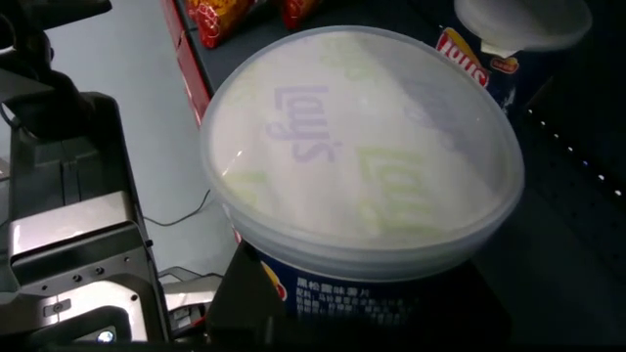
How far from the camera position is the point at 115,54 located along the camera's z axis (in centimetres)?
161.8

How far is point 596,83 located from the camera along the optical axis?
0.927 ft

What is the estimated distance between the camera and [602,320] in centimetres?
28.4

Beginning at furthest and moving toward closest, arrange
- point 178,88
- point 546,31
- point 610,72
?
point 178,88, point 610,72, point 546,31

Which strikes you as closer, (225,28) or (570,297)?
(570,297)

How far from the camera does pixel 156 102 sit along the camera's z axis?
146.5 centimetres

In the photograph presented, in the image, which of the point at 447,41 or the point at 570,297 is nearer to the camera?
the point at 447,41

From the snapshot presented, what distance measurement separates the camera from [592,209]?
0.308 metres

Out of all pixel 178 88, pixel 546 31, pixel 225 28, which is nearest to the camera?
pixel 546 31

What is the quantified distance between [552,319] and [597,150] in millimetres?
161

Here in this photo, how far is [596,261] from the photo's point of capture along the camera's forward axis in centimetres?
31.0

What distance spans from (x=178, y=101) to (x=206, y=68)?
1.148 metres

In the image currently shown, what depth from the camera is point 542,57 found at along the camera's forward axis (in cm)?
15.9

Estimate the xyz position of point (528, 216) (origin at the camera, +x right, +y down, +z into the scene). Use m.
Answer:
(0.226, 0.042, 0.333)

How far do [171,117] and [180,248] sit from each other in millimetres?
598

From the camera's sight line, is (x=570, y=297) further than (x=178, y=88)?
No

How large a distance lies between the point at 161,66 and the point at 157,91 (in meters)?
0.163

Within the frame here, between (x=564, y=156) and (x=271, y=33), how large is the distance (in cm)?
40.2

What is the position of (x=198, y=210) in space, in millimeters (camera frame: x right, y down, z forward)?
(-439, 133, 1238)

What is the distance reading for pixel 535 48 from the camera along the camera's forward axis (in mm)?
159

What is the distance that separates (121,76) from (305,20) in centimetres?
141.3

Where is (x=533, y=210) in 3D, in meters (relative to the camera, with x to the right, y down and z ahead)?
(0.234, 0.036, 0.336)

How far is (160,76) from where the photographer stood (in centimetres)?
153.4
